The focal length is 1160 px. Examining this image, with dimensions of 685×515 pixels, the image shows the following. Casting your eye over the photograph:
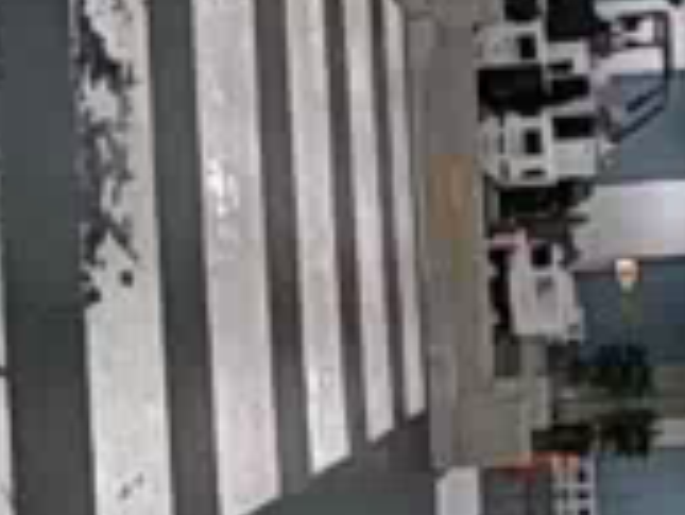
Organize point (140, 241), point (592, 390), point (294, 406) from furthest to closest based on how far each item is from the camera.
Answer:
point (592, 390) > point (294, 406) > point (140, 241)

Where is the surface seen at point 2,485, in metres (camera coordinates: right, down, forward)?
(-0.597, 0.406, 2.094)

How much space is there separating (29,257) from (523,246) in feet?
22.859

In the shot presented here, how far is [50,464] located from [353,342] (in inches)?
100.64

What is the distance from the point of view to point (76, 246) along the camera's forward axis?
243.5 cm

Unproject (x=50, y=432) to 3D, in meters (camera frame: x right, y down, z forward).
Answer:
(-0.555, 0.338, 2.264)

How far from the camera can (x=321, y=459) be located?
4.185 m

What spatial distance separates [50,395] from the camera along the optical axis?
7.460 feet

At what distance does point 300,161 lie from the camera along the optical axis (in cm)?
413.6

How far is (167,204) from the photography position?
2924 millimetres

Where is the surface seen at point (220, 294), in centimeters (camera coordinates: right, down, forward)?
(-33.3, 10.5, 325.6)

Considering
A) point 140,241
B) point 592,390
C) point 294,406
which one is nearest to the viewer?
point 140,241

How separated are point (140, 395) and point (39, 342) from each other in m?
0.481

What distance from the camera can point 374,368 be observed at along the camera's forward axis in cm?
517.0

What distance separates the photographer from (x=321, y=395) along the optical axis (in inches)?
167.05

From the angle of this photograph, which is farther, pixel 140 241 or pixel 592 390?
pixel 592 390

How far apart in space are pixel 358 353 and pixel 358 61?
4.459ft

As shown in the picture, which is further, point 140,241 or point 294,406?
point 294,406

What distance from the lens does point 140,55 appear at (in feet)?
9.233

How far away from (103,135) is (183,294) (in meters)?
0.554

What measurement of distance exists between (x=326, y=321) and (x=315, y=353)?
0.755 ft

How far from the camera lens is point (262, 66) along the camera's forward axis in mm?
3788
